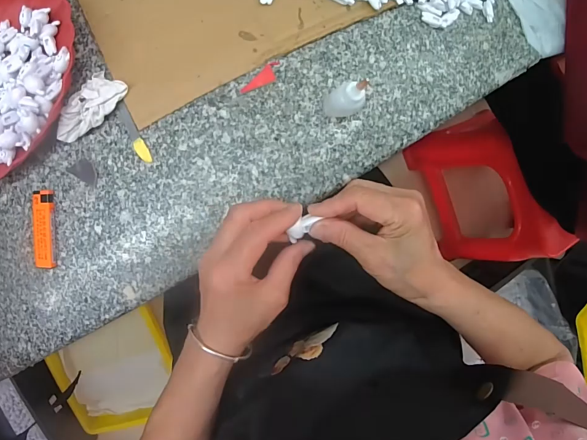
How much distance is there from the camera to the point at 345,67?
1.145 feet

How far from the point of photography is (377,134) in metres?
0.36

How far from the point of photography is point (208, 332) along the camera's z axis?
0.947 ft

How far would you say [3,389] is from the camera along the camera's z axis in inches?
38.43

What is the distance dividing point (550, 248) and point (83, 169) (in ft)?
2.63

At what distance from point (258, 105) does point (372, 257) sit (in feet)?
0.57

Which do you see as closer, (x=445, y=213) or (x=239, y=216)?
(x=239, y=216)

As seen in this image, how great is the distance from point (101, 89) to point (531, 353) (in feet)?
1.61

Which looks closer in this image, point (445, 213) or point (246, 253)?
point (246, 253)

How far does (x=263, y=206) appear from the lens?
0.29m

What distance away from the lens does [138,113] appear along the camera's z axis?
32.9 centimetres

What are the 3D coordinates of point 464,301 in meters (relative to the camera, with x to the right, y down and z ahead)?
(0.145, 0.067, 0.289)

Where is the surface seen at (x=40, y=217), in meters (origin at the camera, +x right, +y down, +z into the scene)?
(-0.249, -0.001, 0.315)

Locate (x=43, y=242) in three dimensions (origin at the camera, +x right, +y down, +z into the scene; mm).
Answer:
(-247, 24, 317)

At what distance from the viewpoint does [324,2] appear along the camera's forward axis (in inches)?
13.27

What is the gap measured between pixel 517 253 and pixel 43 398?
4.685 ft

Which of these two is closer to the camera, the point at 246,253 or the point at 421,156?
the point at 246,253

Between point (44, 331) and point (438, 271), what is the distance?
0.40 meters

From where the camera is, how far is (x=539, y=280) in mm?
938

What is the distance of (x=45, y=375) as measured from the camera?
37.76 inches

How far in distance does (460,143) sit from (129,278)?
2.837 feet
